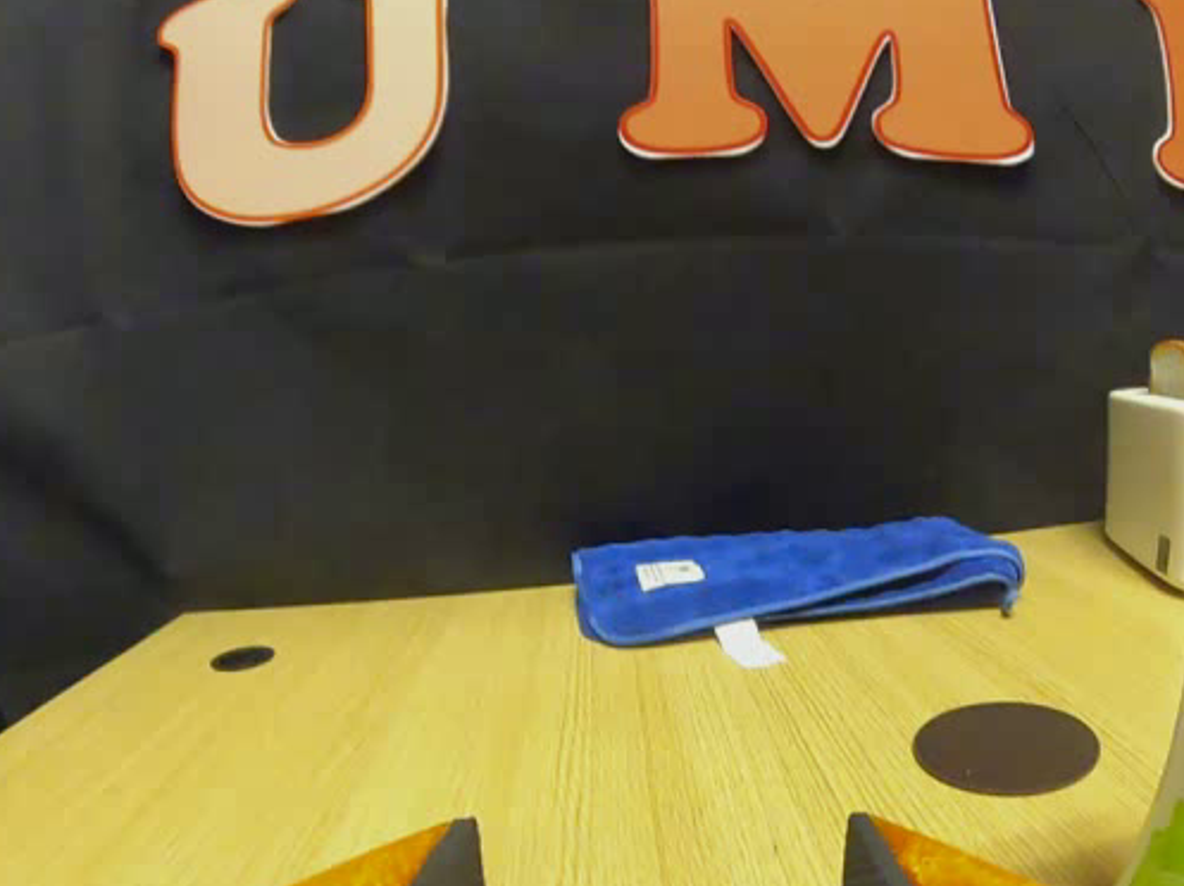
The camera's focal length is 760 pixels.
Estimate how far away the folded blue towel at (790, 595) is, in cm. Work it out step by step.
True span ~ 34.8 cm
Edge pixels: (578, 612), (1022, 577)
Span in the image = sqrt((1022 - 578)**2 + (612 - 577)**2) = 445 px
Distance = focal length * true span / span in the image = 760 * 34.8 / 445 = 59.4 cm
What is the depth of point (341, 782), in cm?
38.0
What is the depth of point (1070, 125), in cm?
52.5
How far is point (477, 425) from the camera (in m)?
0.651
